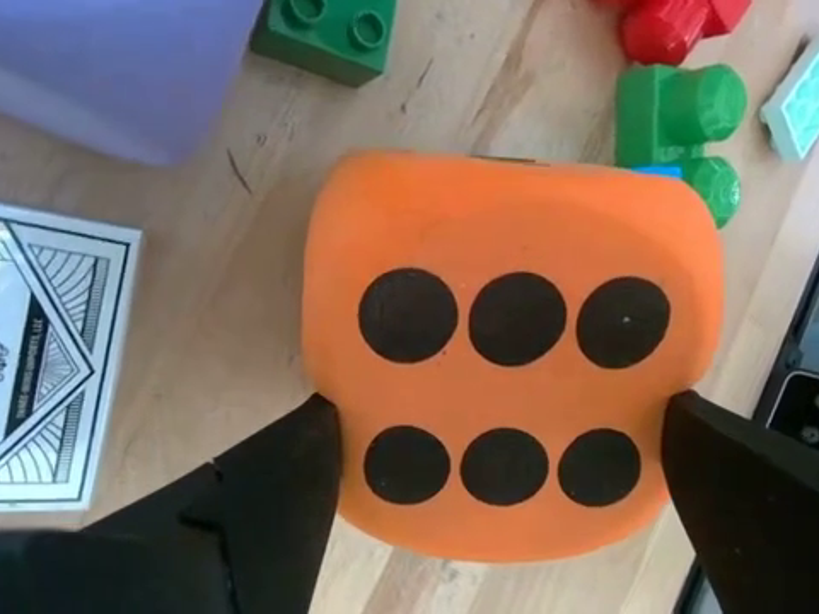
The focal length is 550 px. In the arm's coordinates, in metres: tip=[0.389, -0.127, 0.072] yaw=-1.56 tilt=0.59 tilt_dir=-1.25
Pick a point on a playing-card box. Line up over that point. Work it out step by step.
Playing-card box: pixel (14, 275)
Where the gripper would land: (495, 408)
Gap right in the image ≈ -0.079 m
Gap up in the image ≈ 0.027 m
Image right, in the arm's axes = (cos(yaw), sin(yaw)) = (cos(-1.56), sin(-1.56)) = (0.011, -1.000)
Image up, in the arm's axes = (-sin(yaw), cos(yaw)) = (1.000, 0.011)
Move = gap right * image right + gap up * image up = -0.079 * (0.011, -1.000) + 0.027 * (1.000, 0.011) = (0.026, 0.079) m
New position = tip + move = (0.389, -0.127) + (0.026, 0.079) = (0.415, -0.048) m
Distance to move = sqrt(0.026^2 + 0.079^2) = 0.083 m
Lined up before moving (within 0.02 m)? 0.083 >= 0.02, so no
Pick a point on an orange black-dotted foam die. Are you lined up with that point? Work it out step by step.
Orange black-dotted foam die: pixel (514, 280)
Where the gripper would land: (495, 408)
Gap right in the image ≈ -0.006 m (as if seen from straight overhead; perspective puts the point's pixel right of the landing spot)
Gap up in the image ≈ 0.027 m
Image right, in the arm's axes = (cos(yaw), sin(yaw)) = (cos(-1.56), sin(-1.56)) = (0.011, -1.000)
Image up, in the arm's axes = (-sin(yaw), cos(yaw)) = (1.000, 0.011)
Move = gap right * image right + gap up * image up = -0.006 * (0.011, -1.000) + 0.027 * (1.000, 0.011) = (0.027, 0.006) m
New position = tip + move = (0.389, -0.127) + (0.027, 0.006) = (0.416, -0.121) m
Distance to move = sqrt(0.027^2 + 0.006^2) = 0.028 m
Lined up (within 0.02 m)? 0.028 >= 0.02, so no
